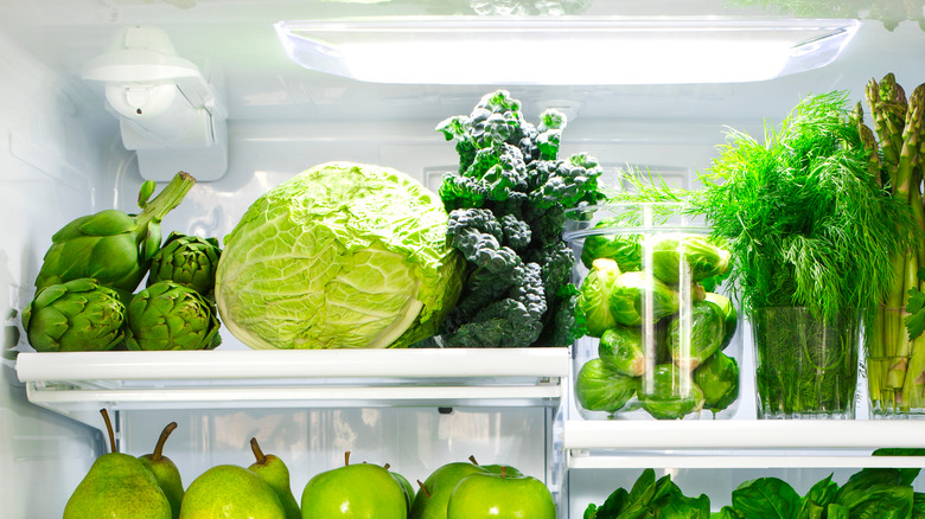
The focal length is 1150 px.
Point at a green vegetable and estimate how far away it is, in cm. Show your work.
Pixel: (803, 228)
Edges: (782, 123), (848, 410)
Apparent size = √((848 − 782)² + (410 − 123)²) = 294 px
Physical size ≈ 24.2 cm
Distance = focal length × physical size ÷ apparent size = 1150 × 24.2 ÷ 294 = 94.7 cm
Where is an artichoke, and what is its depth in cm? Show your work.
Pixel: (113, 241)
Edges: (36, 287), (195, 183)
Apparent size = √((195 − 36)² + (287 − 183)²) = 190 px
Physical size ≈ 16.0 cm
Distance = focal length × physical size ÷ apparent size = 1150 × 16.0 ÷ 190 = 96.8 cm
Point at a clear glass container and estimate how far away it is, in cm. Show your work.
Pixel: (652, 315)
Edges: (626, 204), (676, 417)
Apparent size = √((676 − 626)² + (417 − 204)²) = 219 px
Physical size ≈ 18.0 cm
Distance = focal length × physical size ÷ apparent size = 1150 × 18.0 ÷ 219 = 94.5 cm
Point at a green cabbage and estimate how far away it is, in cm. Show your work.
Pixel: (339, 262)
Edges: (216, 283), (448, 245)
Apparent size = √((448 − 216)² + (283 − 245)²) = 235 px
Physical size ≈ 18.9 cm
Distance = focal length × physical size ÷ apparent size = 1150 × 18.9 ÷ 235 = 92.5 cm
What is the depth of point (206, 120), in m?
1.085
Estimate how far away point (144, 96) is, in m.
1.016
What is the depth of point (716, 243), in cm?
95.2
